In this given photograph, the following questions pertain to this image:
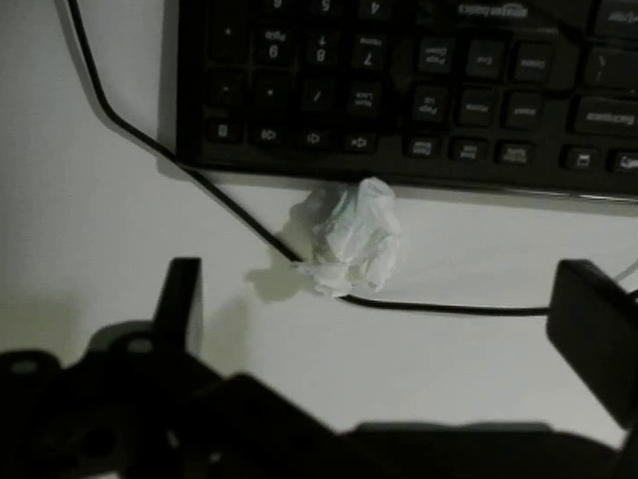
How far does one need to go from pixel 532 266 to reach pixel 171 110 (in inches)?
7.33

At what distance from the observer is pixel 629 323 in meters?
0.14

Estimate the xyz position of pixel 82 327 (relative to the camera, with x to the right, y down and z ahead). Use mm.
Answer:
(-126, 47, 337)

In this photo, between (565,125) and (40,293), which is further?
(40,293)

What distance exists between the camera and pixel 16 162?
298 mm

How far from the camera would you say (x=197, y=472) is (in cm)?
9.7

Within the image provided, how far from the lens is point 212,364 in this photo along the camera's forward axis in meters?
0.35

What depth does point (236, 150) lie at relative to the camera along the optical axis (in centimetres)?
27.5

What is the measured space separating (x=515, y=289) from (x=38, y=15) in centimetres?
25.6

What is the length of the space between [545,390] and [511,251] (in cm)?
8.4

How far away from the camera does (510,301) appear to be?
333mm

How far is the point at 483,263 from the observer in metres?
0.32

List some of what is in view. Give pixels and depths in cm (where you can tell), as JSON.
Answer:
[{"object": "black keyboard", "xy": [474, 68], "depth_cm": 26.3}, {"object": "black cord", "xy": [83, 42]}, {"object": "white tissue", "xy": [361, 237], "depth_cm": 27.4}]

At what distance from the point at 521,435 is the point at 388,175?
190mm

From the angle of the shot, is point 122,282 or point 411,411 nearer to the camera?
point 122,282

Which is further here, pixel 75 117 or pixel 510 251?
pixel 510 251

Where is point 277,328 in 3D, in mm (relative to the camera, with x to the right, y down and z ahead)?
(-22, 46, 338)

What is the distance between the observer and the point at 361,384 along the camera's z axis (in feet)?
1.16
